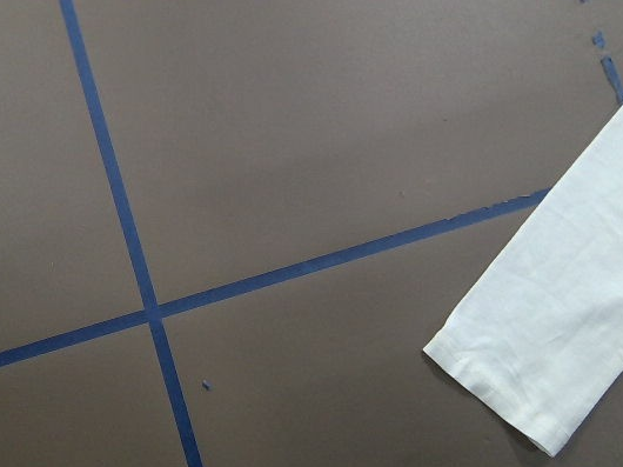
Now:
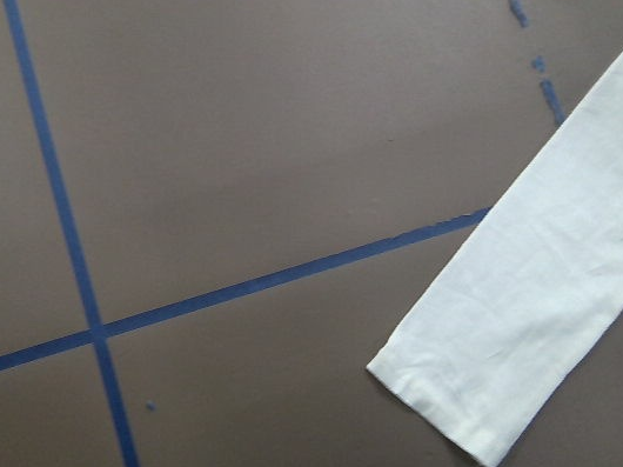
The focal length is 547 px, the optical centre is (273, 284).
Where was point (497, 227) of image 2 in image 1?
[557, 209]
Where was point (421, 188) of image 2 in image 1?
[478, 170]
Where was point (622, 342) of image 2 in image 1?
out of view
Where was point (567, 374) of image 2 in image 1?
out of view
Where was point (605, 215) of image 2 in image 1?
out of view
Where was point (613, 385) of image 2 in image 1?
out of view
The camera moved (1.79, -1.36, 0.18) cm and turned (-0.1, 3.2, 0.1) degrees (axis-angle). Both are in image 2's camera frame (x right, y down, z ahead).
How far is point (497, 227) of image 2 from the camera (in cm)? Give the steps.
In image 1: (557, 209)
Lens distortion: small
Without the rotation = (557, 209) rotated by (0.1, -3.2, -0.1) degrees = (519, 210)
Parallax in x = 519 − 497 = 22 px
Pixels from centre = 519 − 273 = 246 px
Depth = (focal length × move right − pixels from centre × move ahead) / parallax = (547 × 1.79 − 246 × 0.18) / 22 = (979.13 − 44.28) / 22 = 934.85 / 22 = 42.5 cm
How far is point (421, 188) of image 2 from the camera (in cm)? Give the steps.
In image 1: (478, 170)
Lens distortion: small
Without the rotation = (478, 170) rotated by (0.1, -3.2, -0.1) degrees = (444, 171)
Parallax in x = 444 − 421 = 23 px
Pixels from centre = 444 − 273 = 171 px
Depth = (focal length × move right − pixels from centre × move ahead) / parallax = (547 × 1.79 − 171 × 0.18) / 23 = (979.13 − 30.78) / 23 = 948.35 / 23 = 41.2 cm
